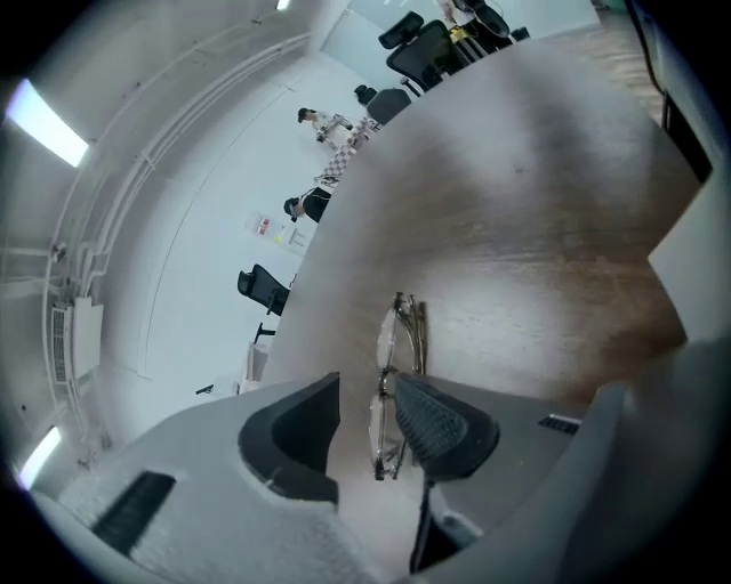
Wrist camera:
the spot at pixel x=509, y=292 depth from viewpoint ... 10 cm.
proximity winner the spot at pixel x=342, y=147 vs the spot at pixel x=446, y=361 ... The spot at pixel x=446, y=361.
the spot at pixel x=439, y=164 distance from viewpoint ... 19 cm.
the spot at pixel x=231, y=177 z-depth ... 168 cm.
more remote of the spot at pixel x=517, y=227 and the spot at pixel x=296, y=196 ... The spot at pixel x=296, y=196.
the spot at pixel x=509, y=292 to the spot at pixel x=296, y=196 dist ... 262 cm.
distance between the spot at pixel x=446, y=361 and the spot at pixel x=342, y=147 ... 221 cm.
